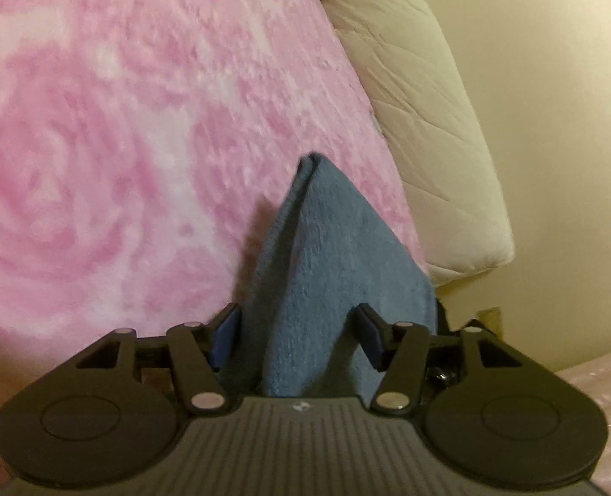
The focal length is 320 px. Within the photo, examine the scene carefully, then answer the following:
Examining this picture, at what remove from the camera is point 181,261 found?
157 mm

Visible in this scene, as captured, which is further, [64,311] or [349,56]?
[349,56]

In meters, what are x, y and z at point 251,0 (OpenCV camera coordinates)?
(-0.071, -0.324, 0.320)

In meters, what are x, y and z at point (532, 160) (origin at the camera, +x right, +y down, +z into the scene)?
(0.704, -0.264, 0.773)

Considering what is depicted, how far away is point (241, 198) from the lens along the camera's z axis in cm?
21.6

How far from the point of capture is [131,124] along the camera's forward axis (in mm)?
144

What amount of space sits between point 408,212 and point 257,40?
51.5cm

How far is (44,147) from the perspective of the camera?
97mm

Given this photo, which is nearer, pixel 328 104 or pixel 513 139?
pixel 328 104

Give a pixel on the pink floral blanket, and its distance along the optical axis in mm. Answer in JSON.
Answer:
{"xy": [96, 134], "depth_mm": 124}

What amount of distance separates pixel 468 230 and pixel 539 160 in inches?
15.65

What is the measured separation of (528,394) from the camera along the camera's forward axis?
0.176 feet

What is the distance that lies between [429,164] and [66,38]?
734mm

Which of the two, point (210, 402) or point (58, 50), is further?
point (58, 50)

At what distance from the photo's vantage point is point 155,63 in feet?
0.544

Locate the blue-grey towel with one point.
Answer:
(328, 269)

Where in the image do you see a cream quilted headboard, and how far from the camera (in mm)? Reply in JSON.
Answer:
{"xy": [413, 92], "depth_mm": 671}

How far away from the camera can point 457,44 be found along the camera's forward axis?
74.0 centimetres

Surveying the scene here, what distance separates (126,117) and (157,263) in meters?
0.081

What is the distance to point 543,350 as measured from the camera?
92.7 centimetres
